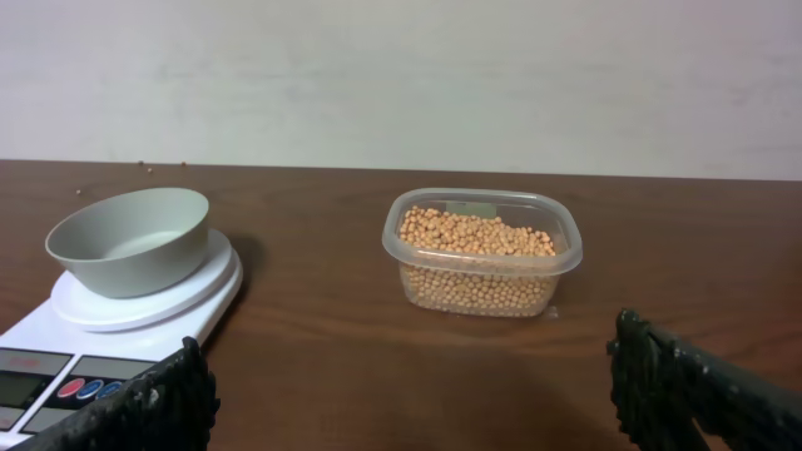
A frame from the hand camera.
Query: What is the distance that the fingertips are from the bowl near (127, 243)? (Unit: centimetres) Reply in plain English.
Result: The distance from the fingertips to the bowl near (127, 243) is 38.1 cm.
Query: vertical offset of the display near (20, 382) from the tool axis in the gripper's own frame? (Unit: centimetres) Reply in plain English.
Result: The up/down move of the end effector in its own frame that lines it up with the display near (20, 382) is 14.4 cm down.
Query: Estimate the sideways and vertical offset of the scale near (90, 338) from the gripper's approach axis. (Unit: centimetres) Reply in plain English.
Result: In the gripper frame, pointing the fingers straight at the scale near (90, 338) calls for a shift of 23.3 cm left and 13.5 cm down.
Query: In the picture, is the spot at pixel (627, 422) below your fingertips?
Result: Yes.
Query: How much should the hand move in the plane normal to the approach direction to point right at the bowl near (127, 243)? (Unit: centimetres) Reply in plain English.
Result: Aligning the claw with the bowl near (127, 243) in gripper coordinates takes 25.5 cm left and 10.4 cm down.
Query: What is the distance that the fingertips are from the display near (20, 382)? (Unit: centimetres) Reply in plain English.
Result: The distance from the fingertips to the display near (20, 382) is 32.6 cm.
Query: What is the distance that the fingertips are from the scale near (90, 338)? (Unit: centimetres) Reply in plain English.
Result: The distance from the fingertips to the scale near (90, 338) is 31.8 cm.
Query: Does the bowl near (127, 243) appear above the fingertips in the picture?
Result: Yes.
